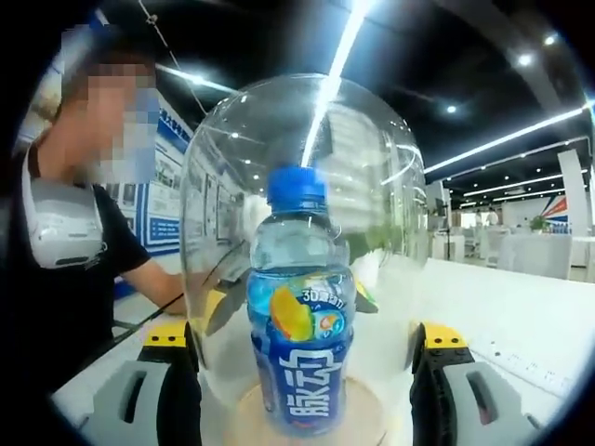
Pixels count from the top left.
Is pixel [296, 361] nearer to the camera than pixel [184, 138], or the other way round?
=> pixel [296, 361]
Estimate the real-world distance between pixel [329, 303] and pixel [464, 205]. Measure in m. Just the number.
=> 5.973
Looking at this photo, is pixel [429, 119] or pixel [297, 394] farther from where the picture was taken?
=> pixel [429, 119]
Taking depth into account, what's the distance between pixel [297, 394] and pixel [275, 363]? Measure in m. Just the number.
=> 0.029
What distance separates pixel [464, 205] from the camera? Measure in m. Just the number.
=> 4.111
